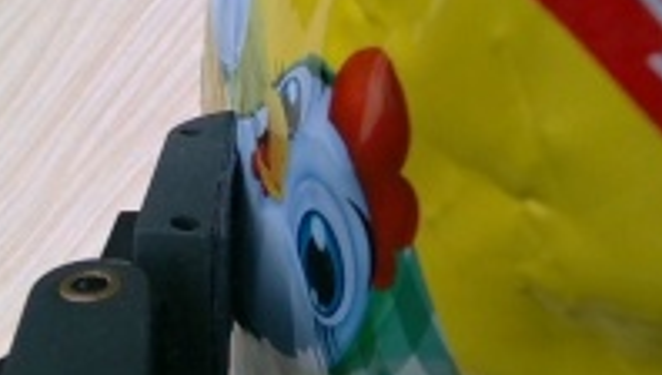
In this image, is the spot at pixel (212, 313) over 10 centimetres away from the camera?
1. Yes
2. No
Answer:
2
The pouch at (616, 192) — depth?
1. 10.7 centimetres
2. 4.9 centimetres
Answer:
2
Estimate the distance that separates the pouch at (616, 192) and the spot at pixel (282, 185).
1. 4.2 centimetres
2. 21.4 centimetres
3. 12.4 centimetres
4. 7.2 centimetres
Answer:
1
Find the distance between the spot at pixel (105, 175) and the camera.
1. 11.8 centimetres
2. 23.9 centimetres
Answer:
2
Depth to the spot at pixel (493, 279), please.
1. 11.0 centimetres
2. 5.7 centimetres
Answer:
2
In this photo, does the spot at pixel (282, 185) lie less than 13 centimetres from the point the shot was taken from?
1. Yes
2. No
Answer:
1
